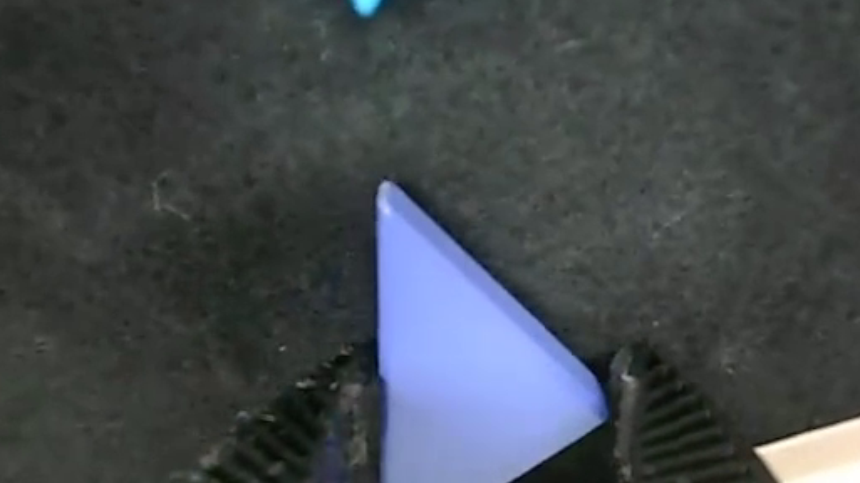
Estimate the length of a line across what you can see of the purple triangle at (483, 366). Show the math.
True size: about 3.0 cm
Edge pixels: (379, 369), (584, 365)
Apparent size = sqrt((584 - 379)^2 + (369 - 365)^2) = 205 px
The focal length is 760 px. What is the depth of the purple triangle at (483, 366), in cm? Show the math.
Distance = focal length * true size / apparent size = 760 * 3.0 / 205 = 11.1 cm
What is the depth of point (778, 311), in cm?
11.3
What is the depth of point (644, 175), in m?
0.10
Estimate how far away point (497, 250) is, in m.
0.11
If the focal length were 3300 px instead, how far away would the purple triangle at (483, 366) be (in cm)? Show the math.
Distance = focal length * true size / apparent size = 3300 * 3.0 / 205 = 48.3 cm
